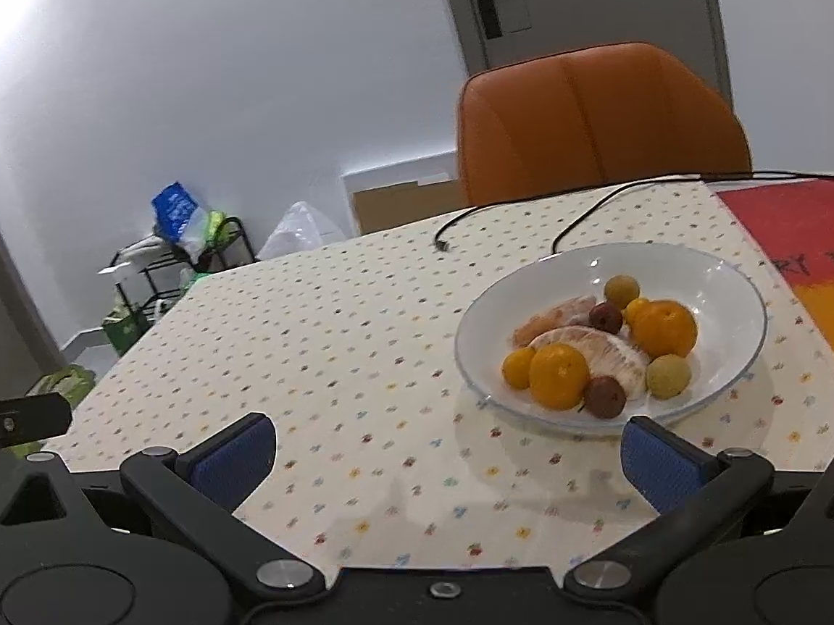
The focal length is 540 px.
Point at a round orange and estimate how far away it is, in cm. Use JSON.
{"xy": [560, 371], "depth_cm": 30.6}
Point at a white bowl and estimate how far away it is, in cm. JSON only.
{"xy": [721, 296], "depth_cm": 34.1}
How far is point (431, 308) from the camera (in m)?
0.480
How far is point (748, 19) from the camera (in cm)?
125.4
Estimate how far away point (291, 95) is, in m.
1.758
